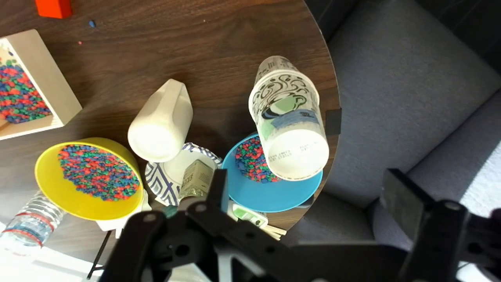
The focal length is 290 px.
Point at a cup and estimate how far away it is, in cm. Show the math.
Position in the image: (284, 99)
Endpoints: (257, 128), (319, 107)
Span in pixels = √((319 − 257)² + (128 − 107)²) = 65 px
True span ≈ 6.9 cm
Depth = focal length × true span ÷ span in pixels = 290 × 6.9 ÷ 65 = 30.8 cm
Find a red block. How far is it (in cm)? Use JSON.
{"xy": [58, 11], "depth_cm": 38.0}
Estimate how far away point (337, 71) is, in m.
1.21
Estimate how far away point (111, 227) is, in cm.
58.9
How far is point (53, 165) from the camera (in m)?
0.50
